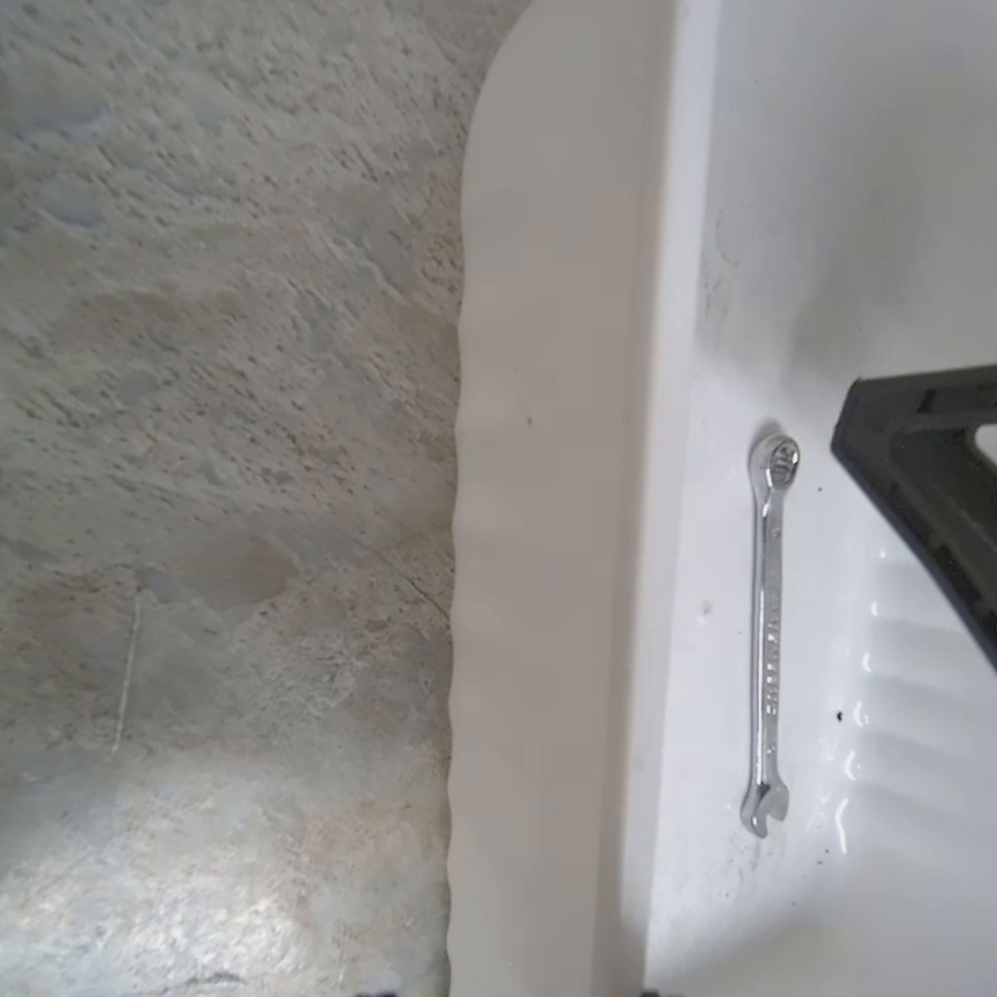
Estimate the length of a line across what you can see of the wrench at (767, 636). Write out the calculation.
Real size ≈ 9.5 cm
Endpoints: (760, 836), (775, 426)
Apparent size = √((775 - 760)² + (836 - 426)²) = 410 px
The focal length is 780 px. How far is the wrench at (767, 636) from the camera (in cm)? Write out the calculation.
Distance from the camera = focal length × real size / apparent size = 780 × 9.5 / 410 = 18.1 cm
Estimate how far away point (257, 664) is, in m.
0.13
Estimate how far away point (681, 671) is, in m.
0.17
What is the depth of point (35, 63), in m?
0.10
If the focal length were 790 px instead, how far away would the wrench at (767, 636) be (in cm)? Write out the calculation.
Distance from the camera = focal length × real size / apparent size = 790 × 9.5 / 410 = 18.3 cm
